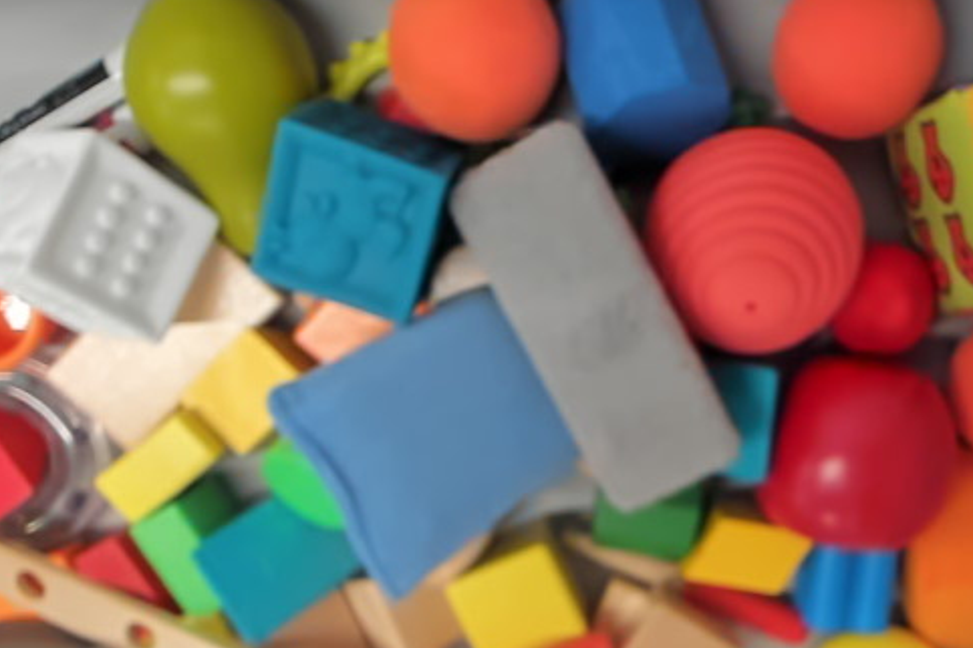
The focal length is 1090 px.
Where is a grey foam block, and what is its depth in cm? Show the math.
Pixel: (540, 218)
Opposite edges: (503, 151), (685, 485)
Apparent size = √((685 − 503)² + (485 − 151)²) = 380 px
Real size ≈ 12.2 cm
Distance = focal length × real size ÷ apparent size = 1090 × 12.2 ÷ 380 = 35.0 cm
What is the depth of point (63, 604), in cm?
41.6
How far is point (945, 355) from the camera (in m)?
0.418
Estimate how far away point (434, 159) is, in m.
0.355
